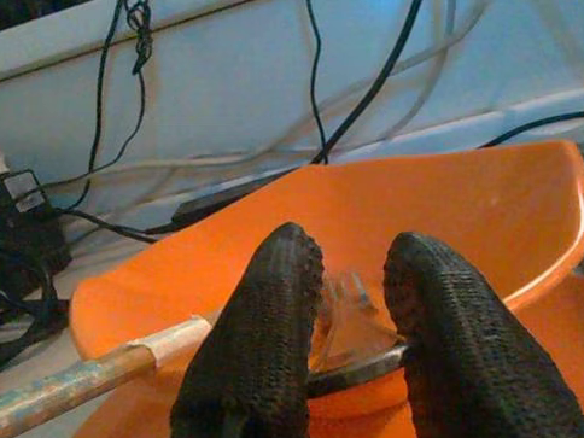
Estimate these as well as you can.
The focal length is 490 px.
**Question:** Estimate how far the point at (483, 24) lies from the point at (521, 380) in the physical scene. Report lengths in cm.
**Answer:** About 43.9 cm.

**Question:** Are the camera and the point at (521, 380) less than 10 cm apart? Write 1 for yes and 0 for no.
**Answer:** 1

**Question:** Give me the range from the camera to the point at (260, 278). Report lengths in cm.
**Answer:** About 7.9 cm.

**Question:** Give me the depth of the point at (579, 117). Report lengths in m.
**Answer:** About 0.438 m.

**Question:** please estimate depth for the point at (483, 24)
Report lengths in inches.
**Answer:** About 16.7 in.

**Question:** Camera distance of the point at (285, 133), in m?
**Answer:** About 0.471 m.

